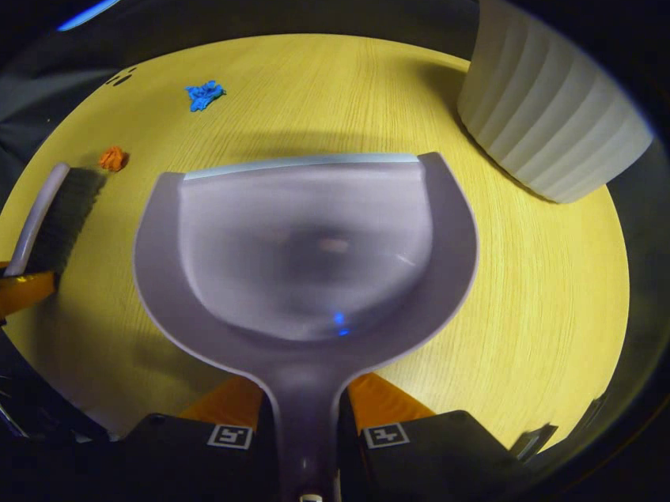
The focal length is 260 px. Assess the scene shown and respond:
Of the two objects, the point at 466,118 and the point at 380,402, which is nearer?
the point at 380,402

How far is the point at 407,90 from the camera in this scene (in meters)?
0.237

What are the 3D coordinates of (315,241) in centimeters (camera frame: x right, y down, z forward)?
(-1.3, -0.7, 16.5)

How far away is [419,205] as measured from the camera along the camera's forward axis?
0.172 meters

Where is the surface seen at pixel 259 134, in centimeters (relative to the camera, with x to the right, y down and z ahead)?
(-6.4, -12.0, 19.8)

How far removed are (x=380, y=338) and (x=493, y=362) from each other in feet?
0.312

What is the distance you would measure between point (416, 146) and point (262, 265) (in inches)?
6.78

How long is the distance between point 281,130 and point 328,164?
76 millimetres

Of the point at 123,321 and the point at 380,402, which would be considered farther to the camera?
the point at 123,321

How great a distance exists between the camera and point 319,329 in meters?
0.149

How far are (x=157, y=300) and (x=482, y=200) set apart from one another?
249mm

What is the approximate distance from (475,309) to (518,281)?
0.172 feet

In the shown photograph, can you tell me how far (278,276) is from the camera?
0.158 meters

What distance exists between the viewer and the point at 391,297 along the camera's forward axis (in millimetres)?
156

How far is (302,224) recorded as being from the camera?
0.167m

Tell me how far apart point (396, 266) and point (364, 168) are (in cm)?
8.1

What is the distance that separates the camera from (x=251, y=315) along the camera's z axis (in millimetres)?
149

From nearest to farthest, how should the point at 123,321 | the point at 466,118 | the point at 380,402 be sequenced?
the point at 380,402
the point at 123,321
the point at 466,118

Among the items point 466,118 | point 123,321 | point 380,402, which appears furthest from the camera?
point 466,118

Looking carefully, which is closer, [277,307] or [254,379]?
[254,379]

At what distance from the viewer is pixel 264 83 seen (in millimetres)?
230

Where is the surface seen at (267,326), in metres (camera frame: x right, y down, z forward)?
(-0.041, 0.054, 0.148)

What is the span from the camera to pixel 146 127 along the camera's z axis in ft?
0.668
